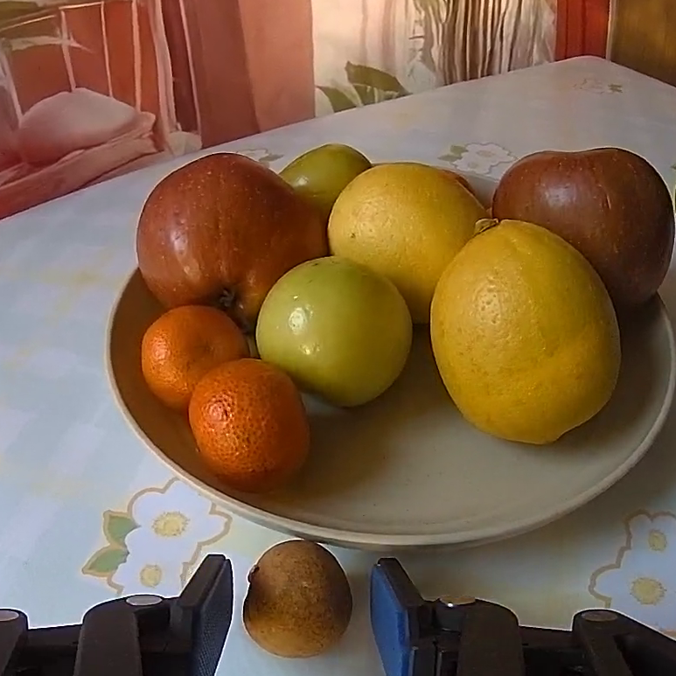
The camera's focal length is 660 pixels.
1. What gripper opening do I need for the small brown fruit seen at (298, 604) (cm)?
2.5 centimetres
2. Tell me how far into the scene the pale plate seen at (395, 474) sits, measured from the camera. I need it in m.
0.187 metres
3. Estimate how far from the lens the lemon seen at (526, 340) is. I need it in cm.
15.9 centimetres
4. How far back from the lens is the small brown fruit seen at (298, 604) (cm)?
14.1 centimetres
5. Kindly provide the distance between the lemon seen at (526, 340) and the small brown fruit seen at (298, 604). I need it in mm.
86 millimetres
